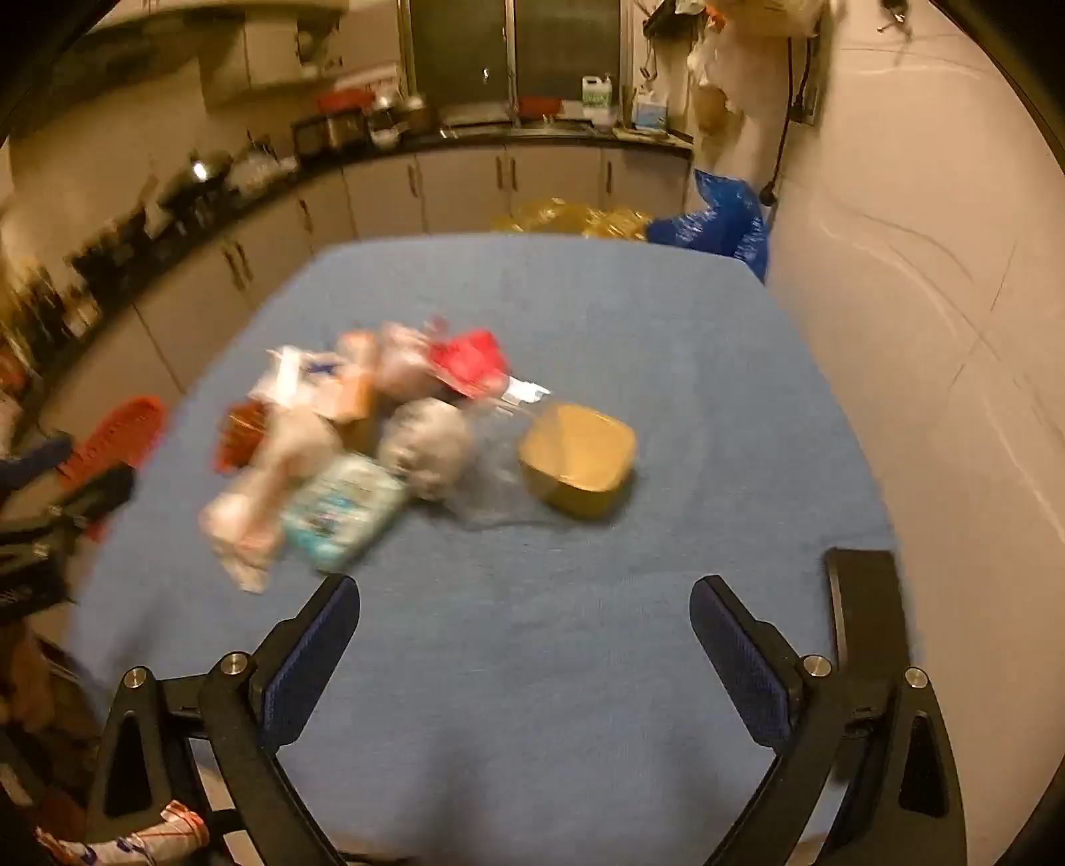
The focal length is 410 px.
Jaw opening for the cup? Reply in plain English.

0.077 m

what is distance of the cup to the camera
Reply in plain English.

Roughly 0.261 m.

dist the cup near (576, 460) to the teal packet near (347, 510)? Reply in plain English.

Approximately 0.154 m.

